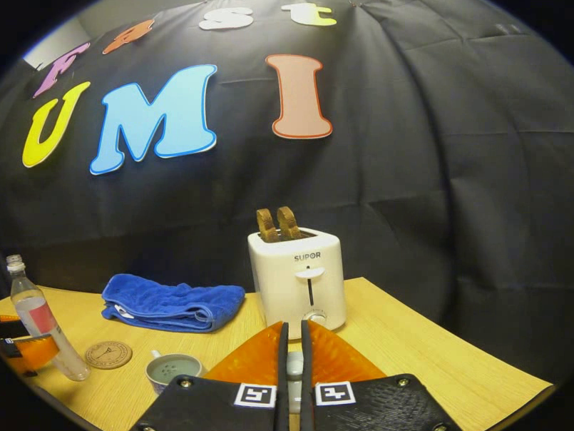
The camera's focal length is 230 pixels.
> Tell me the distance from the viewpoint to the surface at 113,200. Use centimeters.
43 centimeters
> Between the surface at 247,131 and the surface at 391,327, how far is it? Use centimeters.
53 centimeters
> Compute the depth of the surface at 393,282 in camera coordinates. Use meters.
0.51 meters
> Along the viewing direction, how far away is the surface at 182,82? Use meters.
0.45 meters
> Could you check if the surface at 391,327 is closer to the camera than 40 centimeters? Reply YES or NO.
YES
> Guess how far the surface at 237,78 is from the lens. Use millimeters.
481 millimeters
